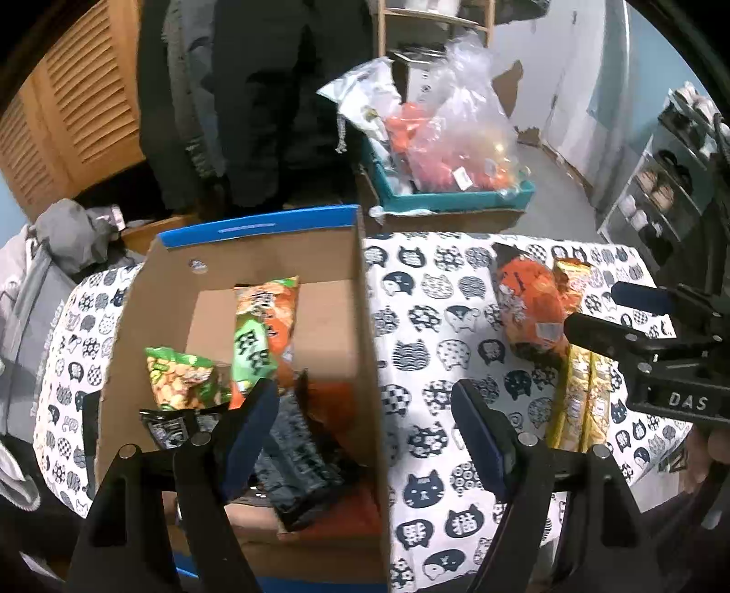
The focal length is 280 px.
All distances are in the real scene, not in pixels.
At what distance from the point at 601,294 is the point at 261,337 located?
1.682 ft

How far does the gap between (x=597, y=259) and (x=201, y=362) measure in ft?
2.00

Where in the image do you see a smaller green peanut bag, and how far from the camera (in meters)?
(182,378), 0.200 meters

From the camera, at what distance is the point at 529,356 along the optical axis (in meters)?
0.26

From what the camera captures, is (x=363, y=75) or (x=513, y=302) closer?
(x=513, y=302)

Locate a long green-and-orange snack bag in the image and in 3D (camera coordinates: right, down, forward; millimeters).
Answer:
(262, 332), at (-89, 22, 237)

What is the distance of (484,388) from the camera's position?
0.911 ft

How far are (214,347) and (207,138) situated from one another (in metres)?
0.39

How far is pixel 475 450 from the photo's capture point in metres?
0.08

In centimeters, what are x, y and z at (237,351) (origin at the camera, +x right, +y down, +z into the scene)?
(-11.4, 4.0, 23.2)

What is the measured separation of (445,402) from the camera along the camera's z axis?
26.2 cm

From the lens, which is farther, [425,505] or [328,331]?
[328,331]

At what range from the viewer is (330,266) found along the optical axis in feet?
1.03

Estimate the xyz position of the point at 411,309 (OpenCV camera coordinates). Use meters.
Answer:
(0.054, 0.002, 0.310)

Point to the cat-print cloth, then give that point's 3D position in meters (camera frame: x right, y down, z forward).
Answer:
(429, 329), at (0.072, 0.024, 0.302)

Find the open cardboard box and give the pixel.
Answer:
[365, 319]

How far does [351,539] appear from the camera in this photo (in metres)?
0.19

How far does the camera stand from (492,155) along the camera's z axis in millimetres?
455

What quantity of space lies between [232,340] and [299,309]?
88 mm

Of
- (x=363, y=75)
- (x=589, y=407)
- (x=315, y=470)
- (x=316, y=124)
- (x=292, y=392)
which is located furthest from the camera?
(x=316, y=124)

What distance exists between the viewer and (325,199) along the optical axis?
76.2 cm
